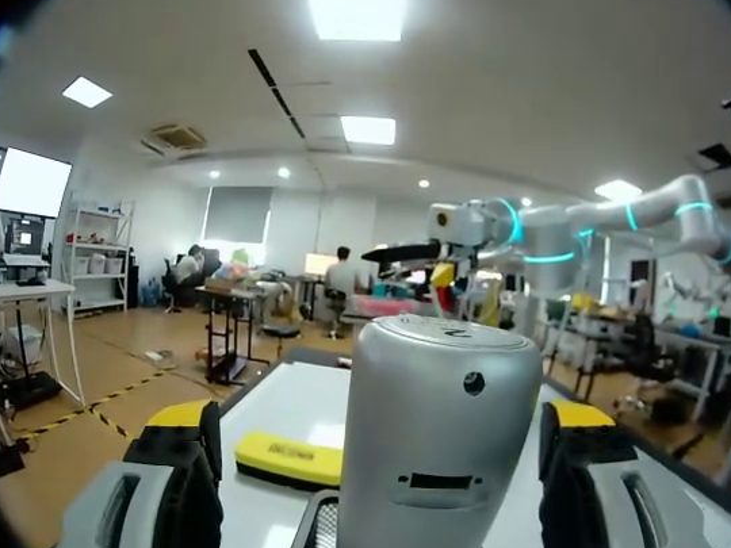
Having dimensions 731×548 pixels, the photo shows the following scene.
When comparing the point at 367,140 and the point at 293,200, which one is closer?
the point at 367,140

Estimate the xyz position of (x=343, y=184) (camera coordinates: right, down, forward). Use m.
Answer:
(-0.405, -1.573, 4.882)

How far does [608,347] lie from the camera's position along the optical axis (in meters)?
2.914

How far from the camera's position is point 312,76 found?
2.087 meters

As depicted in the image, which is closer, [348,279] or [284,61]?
[284,61]

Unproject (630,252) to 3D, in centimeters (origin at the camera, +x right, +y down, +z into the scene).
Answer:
(481.5, -44.9, 357.0)

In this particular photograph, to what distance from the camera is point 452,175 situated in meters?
3.914

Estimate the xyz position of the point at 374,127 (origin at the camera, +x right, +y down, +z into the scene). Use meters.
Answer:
(0.078, -1.654, 2.947)

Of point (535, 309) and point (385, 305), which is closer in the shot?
point (385, 305)

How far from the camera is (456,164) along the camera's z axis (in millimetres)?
3728

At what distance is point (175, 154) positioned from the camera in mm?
3733

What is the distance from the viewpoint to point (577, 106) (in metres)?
1.681

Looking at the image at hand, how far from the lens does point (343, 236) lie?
5.046 metres

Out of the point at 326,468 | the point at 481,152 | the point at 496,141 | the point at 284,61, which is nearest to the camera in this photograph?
the point at 326,468

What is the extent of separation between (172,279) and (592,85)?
601.0cm

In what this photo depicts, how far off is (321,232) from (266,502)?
4.990 m

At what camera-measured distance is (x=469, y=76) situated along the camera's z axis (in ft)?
5.977

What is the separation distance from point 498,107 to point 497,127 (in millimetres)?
384

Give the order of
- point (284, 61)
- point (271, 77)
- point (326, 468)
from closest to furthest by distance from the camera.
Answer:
point (326, 468), point (284, 61), point (271, 77)

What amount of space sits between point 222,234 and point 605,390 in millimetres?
6336

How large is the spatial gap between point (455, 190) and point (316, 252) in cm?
262.9

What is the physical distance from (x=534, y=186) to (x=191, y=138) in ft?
16.861

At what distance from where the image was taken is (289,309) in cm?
381.3
